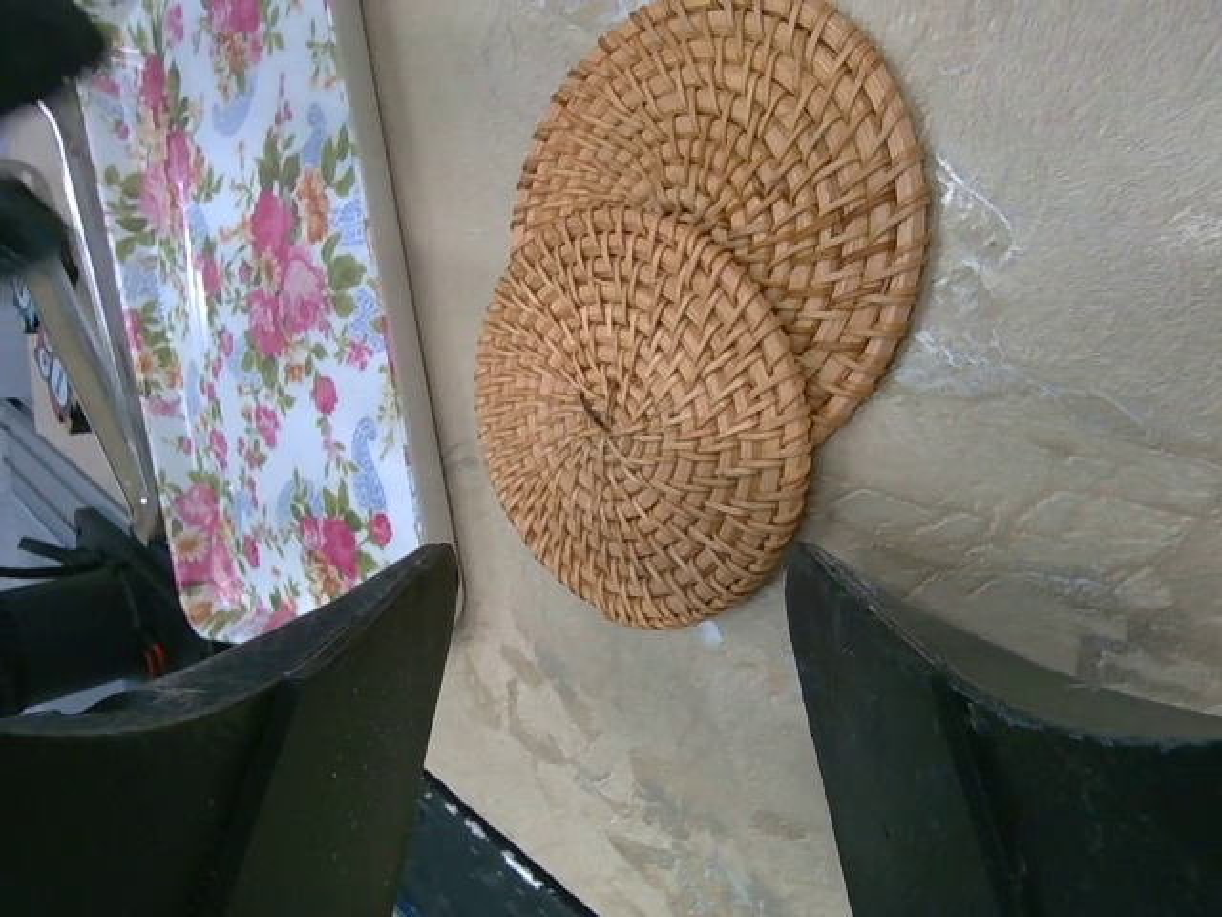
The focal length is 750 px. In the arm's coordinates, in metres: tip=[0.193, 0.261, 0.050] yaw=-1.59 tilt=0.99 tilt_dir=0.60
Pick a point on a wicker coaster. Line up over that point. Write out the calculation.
Wicker coaster: pixel (642, 411)
Where the gripper would land: (693, 540)
Offset right in the image ≈ -0.013 m
Offset up in the image ≈ 0.029 m
Image right, in the arm's axes = (cos(yaw), sin(yaw)) = (cos(-1.59), sin(-1.59)) = (-0.019, -1.000)
Image up, in the arm's axes = (-sin(yaw), cos(yaw)) = (1.000, -0.019)
Move = offset right × image right + offset up × image up = -0.013 × (-0.019, -1.000) + 0.029 × (1.000, -0.019) = (0.029, 0.012) m
Target = tip + move = (0.193, 0.261) + (0.029, 0.012) = (0.222, 0.273) m
Distance to move = √(0.029² + 0.012²) = 0.031 m
Already lined up (within 0.02 m)? 0.031 ≥ 0.02, so no
